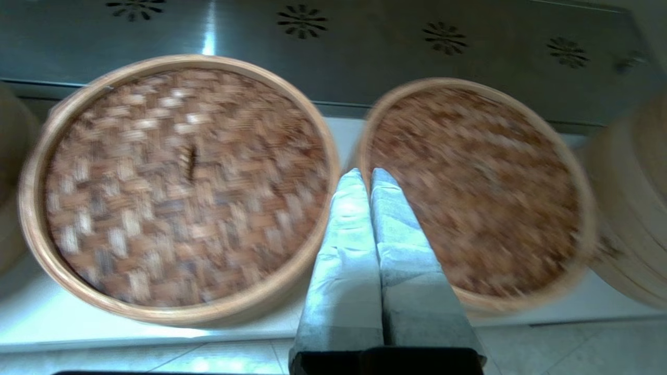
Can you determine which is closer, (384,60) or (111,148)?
(111,148)

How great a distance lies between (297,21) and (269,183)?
0.389 m

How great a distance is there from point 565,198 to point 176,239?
404mm

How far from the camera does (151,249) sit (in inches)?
11.29

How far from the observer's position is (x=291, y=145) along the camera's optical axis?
349 mm

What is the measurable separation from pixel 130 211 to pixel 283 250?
0.462 feet

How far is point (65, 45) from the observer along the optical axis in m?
0.504

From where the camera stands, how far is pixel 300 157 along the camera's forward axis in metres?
0.345

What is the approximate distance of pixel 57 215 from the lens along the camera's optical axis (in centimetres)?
29.1

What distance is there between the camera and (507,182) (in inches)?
14.34

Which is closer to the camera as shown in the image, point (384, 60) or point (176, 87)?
point (176, 87)

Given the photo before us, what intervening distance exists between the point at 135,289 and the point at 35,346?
0.173m

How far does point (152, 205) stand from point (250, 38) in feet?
1.206

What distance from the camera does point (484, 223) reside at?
0.344m

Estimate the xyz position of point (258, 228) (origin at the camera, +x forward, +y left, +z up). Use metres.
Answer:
(0.306, 0.070, -0.036)

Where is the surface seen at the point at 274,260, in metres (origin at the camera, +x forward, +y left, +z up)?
(0.298, 0.054, -0.063)

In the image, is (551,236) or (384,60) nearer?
(551,236)

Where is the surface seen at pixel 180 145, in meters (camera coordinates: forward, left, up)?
(0.325, 0.151, 0.043)

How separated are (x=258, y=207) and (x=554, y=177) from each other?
32.7 centimetres

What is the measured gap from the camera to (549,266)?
0.336 meters

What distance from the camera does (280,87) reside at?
371mm
